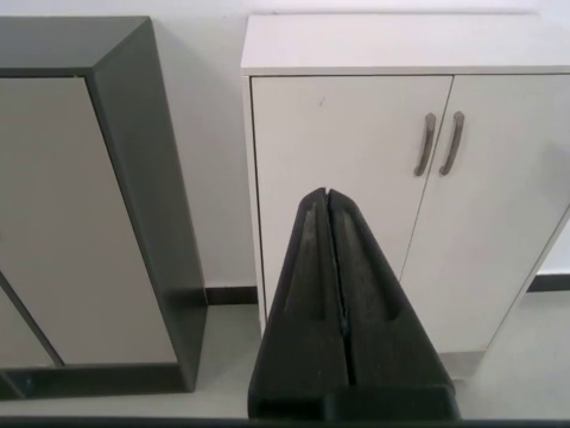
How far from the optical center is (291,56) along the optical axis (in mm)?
479

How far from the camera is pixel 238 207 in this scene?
933 millimetres

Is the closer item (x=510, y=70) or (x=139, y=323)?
(x=510, y=70)

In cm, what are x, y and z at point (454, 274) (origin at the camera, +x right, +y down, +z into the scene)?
(30.2, 10.7, 69.7)

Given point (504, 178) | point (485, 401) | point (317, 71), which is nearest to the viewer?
point (317, 71)

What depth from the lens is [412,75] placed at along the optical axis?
1.516ft

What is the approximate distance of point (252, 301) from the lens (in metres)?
1.13

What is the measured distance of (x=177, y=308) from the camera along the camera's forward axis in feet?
2.64

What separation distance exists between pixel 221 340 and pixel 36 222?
59.8cm

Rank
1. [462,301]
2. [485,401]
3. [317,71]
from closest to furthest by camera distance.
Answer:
[317,71], [462,301], [485,401]

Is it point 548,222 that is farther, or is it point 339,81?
point 548,222

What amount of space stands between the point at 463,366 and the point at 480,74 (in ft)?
2.41

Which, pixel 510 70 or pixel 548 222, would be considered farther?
pixel 548 222

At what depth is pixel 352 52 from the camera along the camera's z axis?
494 mm

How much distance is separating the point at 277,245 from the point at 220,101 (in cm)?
32.2

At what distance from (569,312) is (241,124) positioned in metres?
1.04

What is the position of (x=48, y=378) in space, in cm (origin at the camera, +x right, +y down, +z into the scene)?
(-54.9, 38.2, 92.9)

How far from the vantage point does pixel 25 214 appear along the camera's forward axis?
0.58m

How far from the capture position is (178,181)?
0.82 m

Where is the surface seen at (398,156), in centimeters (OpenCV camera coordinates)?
(15.3, -7.8, 53.3)

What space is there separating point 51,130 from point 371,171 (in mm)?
411

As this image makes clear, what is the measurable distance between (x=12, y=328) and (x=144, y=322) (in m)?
0.25

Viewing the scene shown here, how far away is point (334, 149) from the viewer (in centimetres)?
52.1
